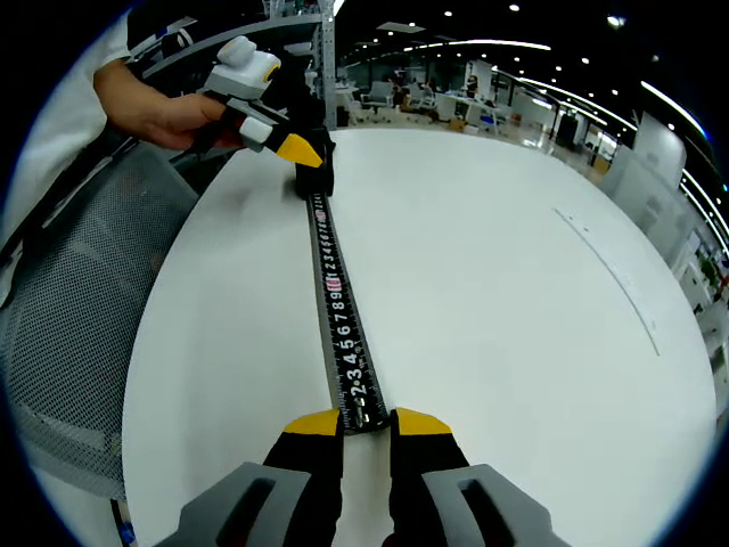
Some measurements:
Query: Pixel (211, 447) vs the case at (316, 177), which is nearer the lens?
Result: pixel (211, 447)
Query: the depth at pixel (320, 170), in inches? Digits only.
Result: 9.7
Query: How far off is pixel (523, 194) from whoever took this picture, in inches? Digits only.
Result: 12.6
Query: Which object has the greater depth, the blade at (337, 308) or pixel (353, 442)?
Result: blade at (337, 308)
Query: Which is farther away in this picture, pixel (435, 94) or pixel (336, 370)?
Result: pixel (435, 94)
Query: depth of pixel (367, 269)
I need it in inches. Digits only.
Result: 7.7
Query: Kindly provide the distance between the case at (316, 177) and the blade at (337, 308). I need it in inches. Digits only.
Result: 6.8
